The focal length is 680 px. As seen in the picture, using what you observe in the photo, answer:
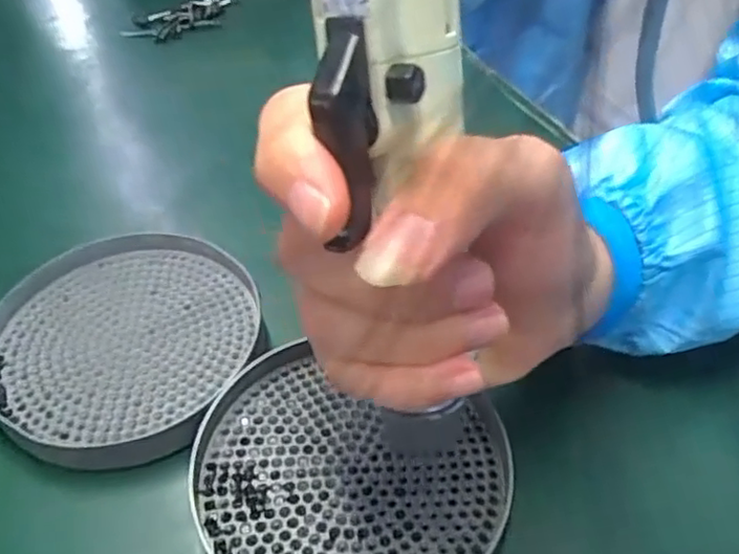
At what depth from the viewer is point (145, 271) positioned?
0.333 meters

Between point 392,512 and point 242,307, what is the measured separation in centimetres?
11.8

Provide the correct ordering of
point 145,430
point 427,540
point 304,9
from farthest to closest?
point 304,9, point 145,430, point 427,540

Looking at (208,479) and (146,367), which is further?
(146,367)

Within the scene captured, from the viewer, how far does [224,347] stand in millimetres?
301

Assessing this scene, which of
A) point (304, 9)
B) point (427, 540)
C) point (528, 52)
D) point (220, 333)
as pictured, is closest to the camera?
point (427, 540)

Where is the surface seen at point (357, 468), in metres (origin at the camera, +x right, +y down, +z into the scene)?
(-0.004, 0.073, 0.261)

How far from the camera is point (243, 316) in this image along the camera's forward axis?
31.2cm

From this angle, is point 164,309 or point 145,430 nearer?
point 145,430

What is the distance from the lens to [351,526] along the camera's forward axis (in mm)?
246

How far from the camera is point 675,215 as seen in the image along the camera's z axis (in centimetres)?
26.2

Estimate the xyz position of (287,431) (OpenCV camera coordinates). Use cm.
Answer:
(-3.2, 6.1, 27.1)

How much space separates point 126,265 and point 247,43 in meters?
0.252

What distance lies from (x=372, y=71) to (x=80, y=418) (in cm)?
20.0

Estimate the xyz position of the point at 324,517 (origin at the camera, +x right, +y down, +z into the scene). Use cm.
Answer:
(-1.6, 8.7, 24.8)

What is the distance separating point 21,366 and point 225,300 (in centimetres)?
9.0

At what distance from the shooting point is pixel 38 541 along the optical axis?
247 mm

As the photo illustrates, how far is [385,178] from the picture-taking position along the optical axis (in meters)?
0.172

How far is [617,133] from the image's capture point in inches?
11.20

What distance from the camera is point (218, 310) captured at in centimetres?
31.6

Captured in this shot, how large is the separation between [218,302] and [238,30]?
28.7 centimetres

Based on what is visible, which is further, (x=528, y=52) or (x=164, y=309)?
(x=528, y=52)

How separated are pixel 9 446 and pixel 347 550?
141 millimetres
